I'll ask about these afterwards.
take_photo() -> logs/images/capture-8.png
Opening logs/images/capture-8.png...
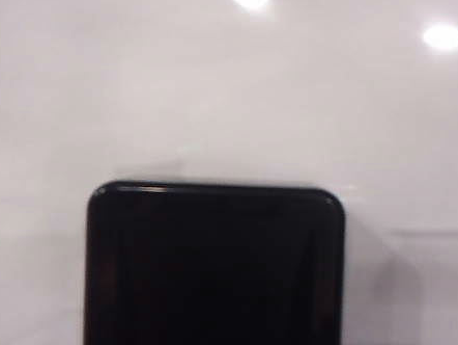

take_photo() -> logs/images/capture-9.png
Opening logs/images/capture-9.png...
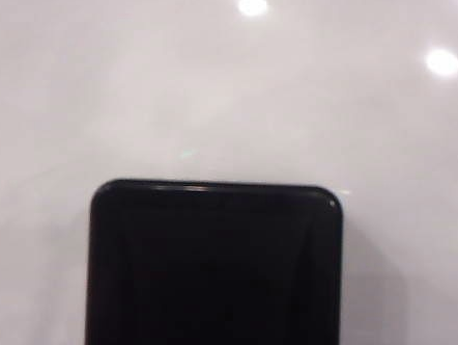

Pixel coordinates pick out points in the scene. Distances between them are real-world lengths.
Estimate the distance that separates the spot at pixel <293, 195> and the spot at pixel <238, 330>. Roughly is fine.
approximately 3 centimetres
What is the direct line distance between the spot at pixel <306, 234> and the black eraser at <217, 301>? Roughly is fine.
approximately 2 centimetres
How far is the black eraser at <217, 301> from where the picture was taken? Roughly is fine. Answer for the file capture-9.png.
approximately 9 centimetres
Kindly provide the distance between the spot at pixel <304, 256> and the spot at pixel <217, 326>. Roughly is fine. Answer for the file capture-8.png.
approximately 2 centimetres
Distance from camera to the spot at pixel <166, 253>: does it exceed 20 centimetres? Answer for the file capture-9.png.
no
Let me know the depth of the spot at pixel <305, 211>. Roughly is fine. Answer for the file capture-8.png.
approximately 10 centimetres
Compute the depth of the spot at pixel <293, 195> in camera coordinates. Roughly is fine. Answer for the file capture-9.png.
approximately 9 centimetres
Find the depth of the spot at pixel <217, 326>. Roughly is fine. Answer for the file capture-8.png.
approximately 10 centimetres
